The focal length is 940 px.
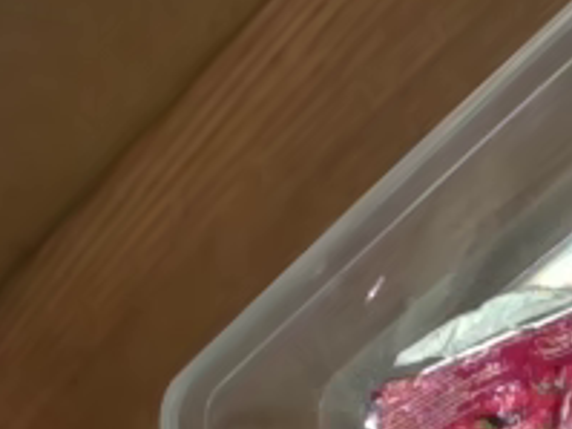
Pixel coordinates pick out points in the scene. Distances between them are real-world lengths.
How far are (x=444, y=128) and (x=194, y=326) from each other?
9.02 inches

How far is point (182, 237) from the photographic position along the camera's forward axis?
47.9cm

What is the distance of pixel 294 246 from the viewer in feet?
1.417

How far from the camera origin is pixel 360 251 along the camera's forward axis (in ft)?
0.928

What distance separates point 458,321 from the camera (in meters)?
0.331

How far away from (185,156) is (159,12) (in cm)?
7.3

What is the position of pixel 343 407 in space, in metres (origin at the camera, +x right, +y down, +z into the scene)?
(0.025, 0.082, 0.393)

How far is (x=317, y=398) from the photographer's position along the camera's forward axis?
1.315 feet

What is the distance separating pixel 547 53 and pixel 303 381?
0.577 ft

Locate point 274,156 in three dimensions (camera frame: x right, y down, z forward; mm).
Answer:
(-3, -26, 447)

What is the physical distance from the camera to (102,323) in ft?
1.668

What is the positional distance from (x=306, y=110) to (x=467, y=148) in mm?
178

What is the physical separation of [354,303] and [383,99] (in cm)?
12.3

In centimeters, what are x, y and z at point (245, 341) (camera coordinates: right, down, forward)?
(-1.2, 4.2, 31.0)

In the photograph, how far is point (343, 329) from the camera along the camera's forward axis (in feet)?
1.129

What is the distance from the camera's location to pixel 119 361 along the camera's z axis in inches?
19.52

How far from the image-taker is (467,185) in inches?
11.56
